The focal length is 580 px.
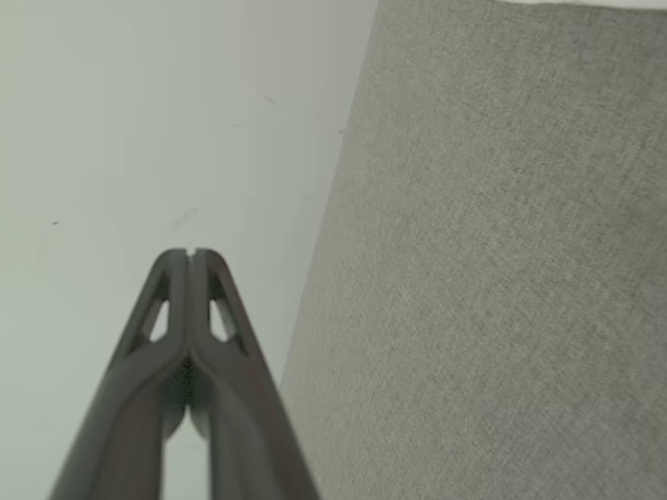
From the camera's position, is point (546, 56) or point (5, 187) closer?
point (546, 56)

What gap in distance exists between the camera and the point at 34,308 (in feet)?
2.37

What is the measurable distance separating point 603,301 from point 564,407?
0.117ft

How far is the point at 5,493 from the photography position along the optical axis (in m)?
0.88

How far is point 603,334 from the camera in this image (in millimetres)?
186

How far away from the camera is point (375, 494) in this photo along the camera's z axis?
0.32 m

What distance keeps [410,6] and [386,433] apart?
22.8cm

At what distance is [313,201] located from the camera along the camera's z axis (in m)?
0.72

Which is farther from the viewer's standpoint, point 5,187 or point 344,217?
point 5,187

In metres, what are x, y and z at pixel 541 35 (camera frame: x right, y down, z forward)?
(0.069, -0.074, 0.217)

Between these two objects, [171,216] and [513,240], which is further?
[171,216]

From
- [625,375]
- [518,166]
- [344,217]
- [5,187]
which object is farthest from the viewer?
[5,187]

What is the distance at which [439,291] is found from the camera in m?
0.27

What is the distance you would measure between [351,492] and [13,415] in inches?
26.55

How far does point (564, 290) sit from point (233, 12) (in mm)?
509

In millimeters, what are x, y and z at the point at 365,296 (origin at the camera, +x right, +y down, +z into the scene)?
(16, 26, 352)

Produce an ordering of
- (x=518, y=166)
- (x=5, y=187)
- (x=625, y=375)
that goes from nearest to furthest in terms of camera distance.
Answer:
(x=625, y=375), (x=518, y=166), (x=5, y=187)

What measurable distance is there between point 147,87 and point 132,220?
16.9 cm

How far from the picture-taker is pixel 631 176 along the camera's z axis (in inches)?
7.08

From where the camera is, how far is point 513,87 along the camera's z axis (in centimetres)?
23.0

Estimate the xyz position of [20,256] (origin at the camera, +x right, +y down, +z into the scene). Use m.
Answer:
(-0.398, 0.009, 0.679)

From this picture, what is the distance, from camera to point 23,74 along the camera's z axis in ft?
1.89

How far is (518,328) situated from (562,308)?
22mm
